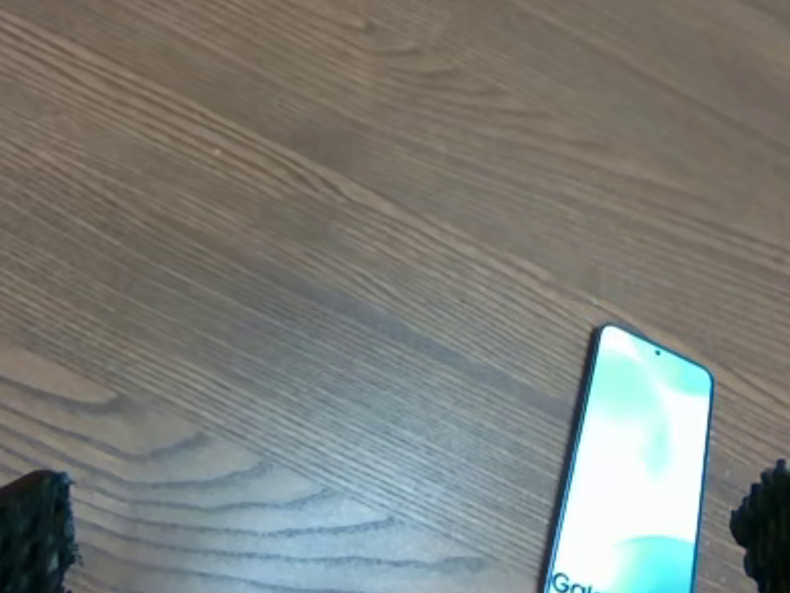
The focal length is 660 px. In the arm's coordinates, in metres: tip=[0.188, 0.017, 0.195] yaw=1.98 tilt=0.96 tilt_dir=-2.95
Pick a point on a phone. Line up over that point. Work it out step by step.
Phone: at (621, 557)
Going straight down, the gripper lands at: (235, 571)
Error right in the image ≈ 0.180 m
Error up in the image ≈ 0.009 m
Image right, in the arm's axes = (cos(yaw), sin(yaw)) = (cos(1.98), sin(1.98)) = (-0.398, 0.917)
Image up, in the arm's axes = (-sin(yaw), cos(yaw)) = (-0.917, -0.398)
Move = error right × image right + error up × image up = 0.180 × (-0.398, 0.917) + 0.009 × (-0.917, -0.398) = (-0.080, 0.161) m
New position = tip + move = (0.188, 0.017) + (-0.080, 0.161) = (0.108, 0.178) m
Distance to move = √((-0.080)² + 0.161²) = 0.180 m
Lined up already (within 0.02 m)? 0.180 ≥ 0.02, so no
